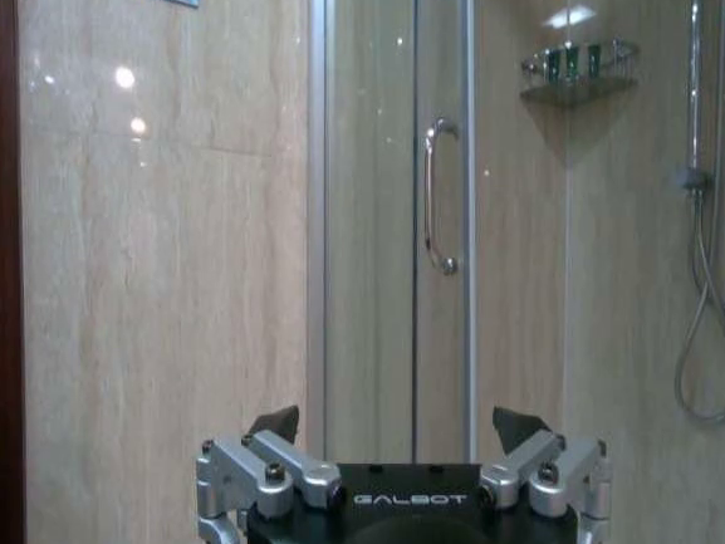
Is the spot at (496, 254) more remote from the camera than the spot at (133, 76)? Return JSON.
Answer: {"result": true}
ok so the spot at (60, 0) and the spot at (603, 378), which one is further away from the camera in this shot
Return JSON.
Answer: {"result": "spot at (603, 378)"}
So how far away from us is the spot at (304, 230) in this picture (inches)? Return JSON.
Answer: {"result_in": 34.6}
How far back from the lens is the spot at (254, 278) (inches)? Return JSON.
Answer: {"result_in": 33.0}
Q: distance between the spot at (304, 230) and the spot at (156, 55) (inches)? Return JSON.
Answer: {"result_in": 14.3}
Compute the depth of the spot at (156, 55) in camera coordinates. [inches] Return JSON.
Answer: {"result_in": 30.3}
